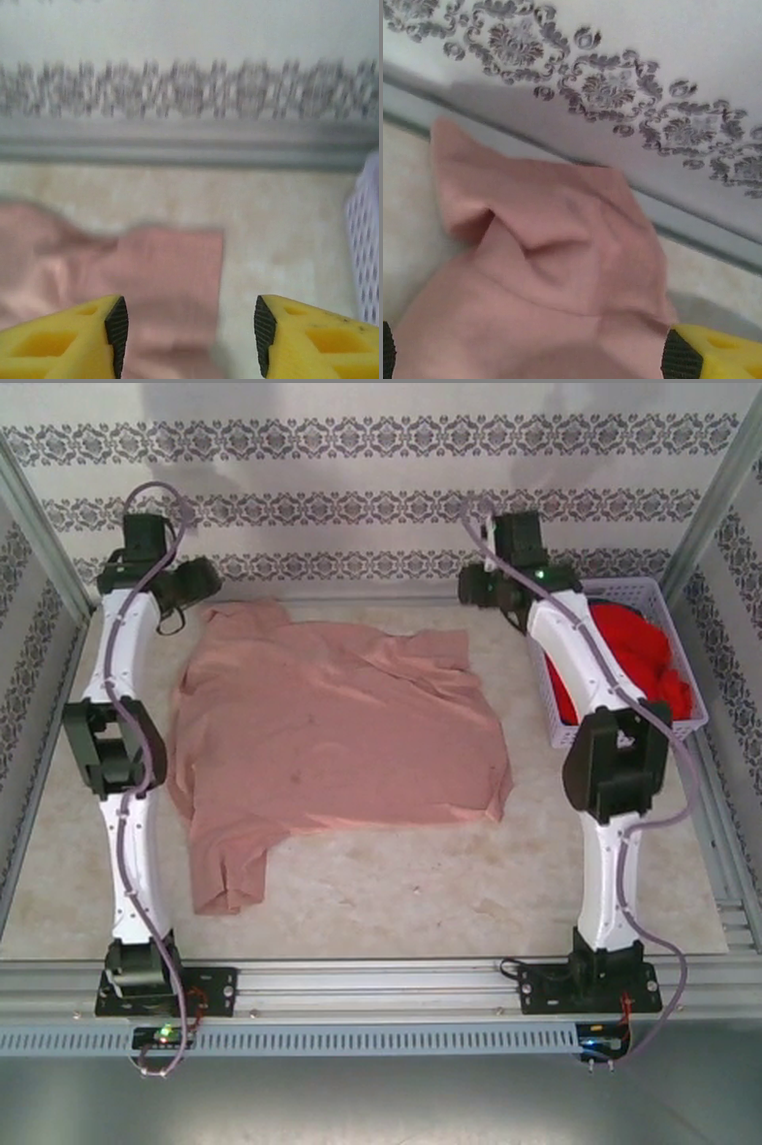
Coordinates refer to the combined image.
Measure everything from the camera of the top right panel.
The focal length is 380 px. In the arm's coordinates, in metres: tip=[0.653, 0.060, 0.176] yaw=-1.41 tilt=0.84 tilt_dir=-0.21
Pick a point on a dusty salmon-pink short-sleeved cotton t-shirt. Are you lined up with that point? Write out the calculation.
Dusty salmon-pink short-sleeved cotton t-shirt: at (551, 257)
Where the gripper would land if lowered straight down: (443, 331)
Gap right in the picture ≈ 0.063 m
Gap up in the picture ≈ 0.044 m
Picture right, in the arm's axes = (cos(yaw), sin(yaw)) = (cos(-1.41), sin(-1.41)) = (0.160, -0.987)
Picture up, in the arm's axes = (-sin(yaw), cos(yaw)) = (0.987, 0.160)
Move = gap right · picture right + gap up · picture up = 0.063 · (0.160, -0.987) + 0.044 · (0.987, 0.160) = (0.054, -0.055) m
New position = tip + move = (0.653, 0.060) + (0.054, -0.055) = (0.707, 0.005) m
Length of the move = √(0.054² + (-0.055)²) = 0.077 m
Lined up (within 0.02 m)? 0.077 ≥ 0.02, so no
